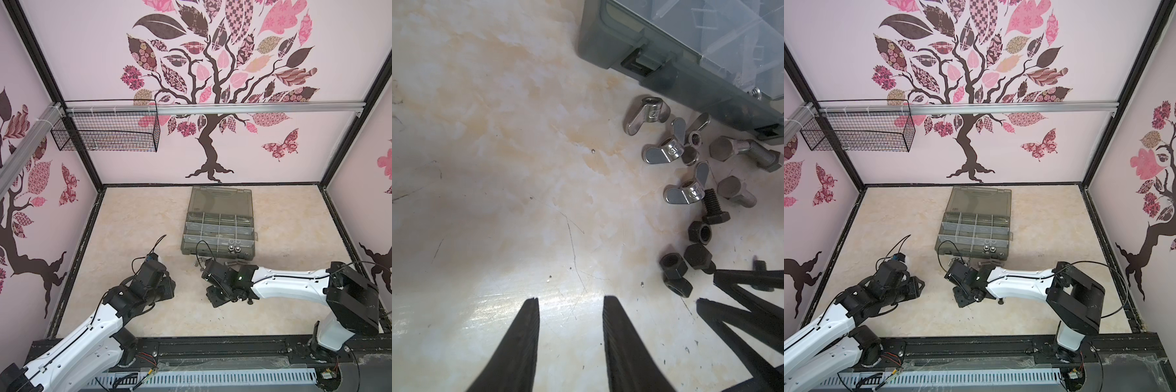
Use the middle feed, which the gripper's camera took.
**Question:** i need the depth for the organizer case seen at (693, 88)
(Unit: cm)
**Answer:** 20.2

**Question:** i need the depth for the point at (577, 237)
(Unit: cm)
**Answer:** 17.9

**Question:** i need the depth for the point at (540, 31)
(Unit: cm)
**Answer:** 16.6

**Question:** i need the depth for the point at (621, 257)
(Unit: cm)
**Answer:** 19.9

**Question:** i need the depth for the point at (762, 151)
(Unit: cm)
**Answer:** 28.0

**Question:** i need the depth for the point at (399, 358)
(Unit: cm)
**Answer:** 12.3

